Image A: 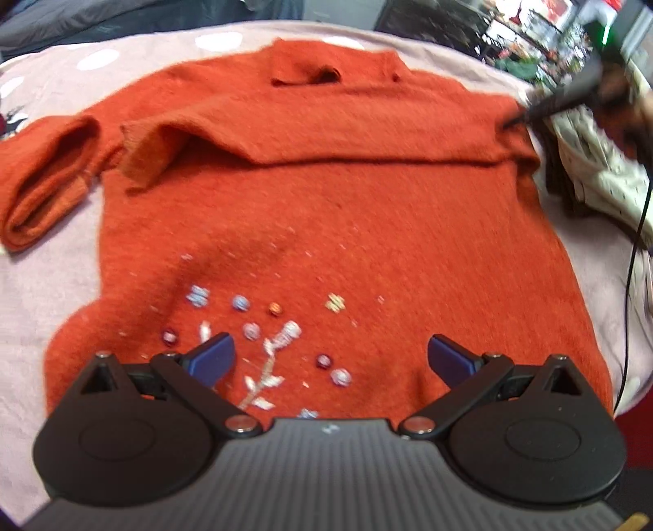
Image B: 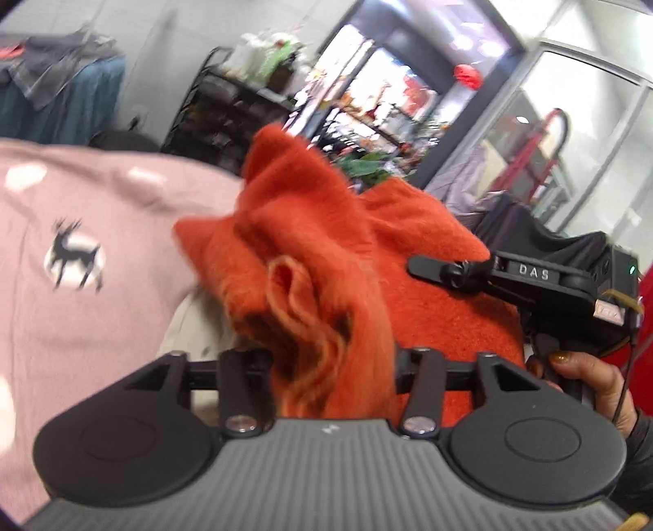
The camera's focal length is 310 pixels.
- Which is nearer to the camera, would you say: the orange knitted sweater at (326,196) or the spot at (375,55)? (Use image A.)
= orange knitted sweater at (326,196)
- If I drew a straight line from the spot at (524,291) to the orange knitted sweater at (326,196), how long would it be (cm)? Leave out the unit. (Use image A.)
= 18.4
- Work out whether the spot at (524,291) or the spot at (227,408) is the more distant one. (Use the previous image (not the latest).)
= spot at (524,291)
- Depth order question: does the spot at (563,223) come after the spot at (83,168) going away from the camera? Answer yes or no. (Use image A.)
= Yes.
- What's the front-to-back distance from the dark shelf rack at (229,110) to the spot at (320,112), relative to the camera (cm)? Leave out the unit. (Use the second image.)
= 281.8
